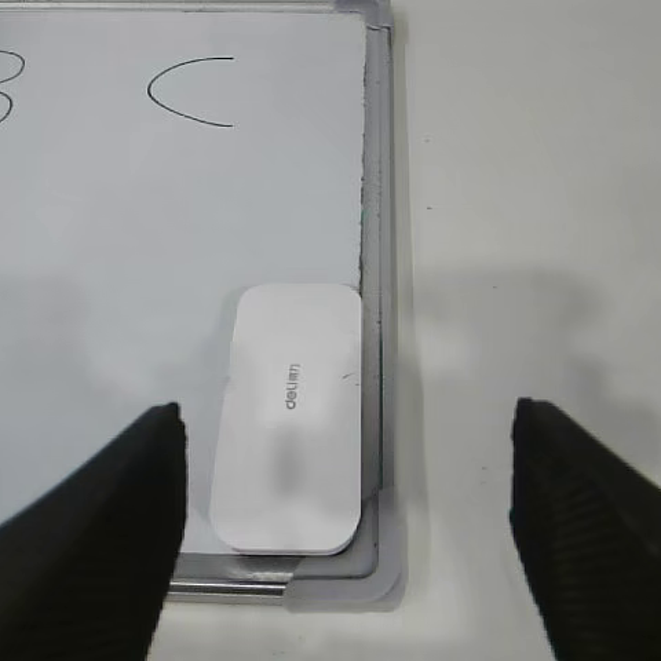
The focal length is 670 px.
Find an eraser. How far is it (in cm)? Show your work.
Position in the image: (291, 415)
Endpoints: (220, 417), (359, 420)
Size in pixels = √((359 − 220)² + (420 − 417)²) = 139 px
Physical size ≈ 6.1 cm
Depth = focal length × physical size ÷ size in pixels = 670 × 6.1 ÷ 139 = 29.4 cm
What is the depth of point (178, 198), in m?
0.41
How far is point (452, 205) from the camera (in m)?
0.41
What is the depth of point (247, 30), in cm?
50.8
